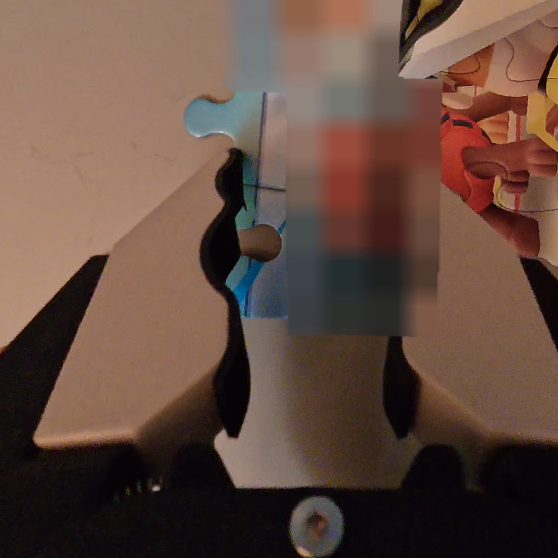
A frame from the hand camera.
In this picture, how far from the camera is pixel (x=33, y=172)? 157 millimetres
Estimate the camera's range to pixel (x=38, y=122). 154 millimetres
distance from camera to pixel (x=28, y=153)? 156 millimetres
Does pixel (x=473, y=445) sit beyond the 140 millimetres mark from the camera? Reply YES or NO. NO
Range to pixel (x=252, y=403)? 166 millimetres
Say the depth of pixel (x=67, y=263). 161 millimetres
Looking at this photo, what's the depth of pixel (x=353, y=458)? 167 millimetres
